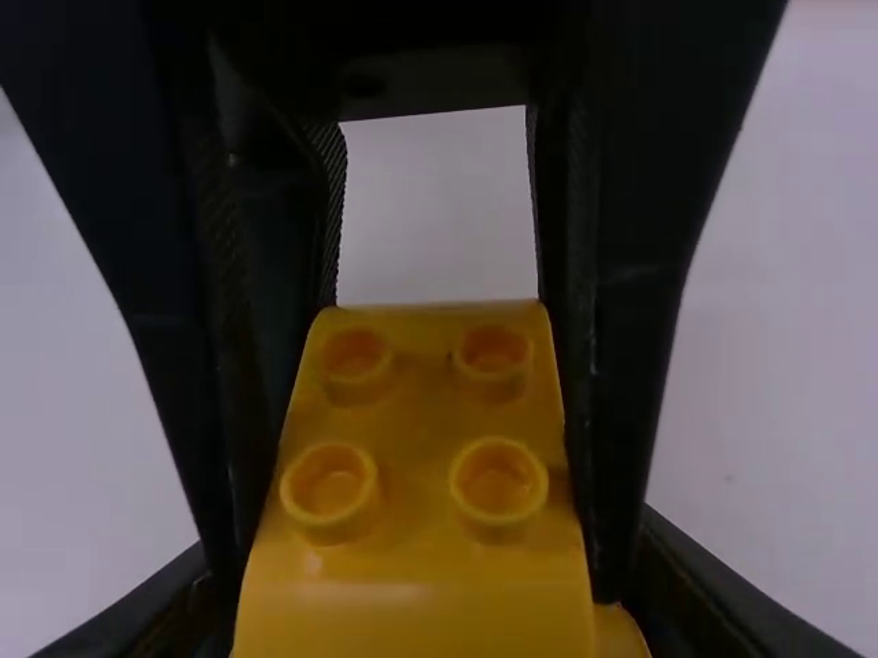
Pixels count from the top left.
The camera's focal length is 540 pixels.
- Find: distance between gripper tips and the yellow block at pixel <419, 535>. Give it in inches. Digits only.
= 1.8
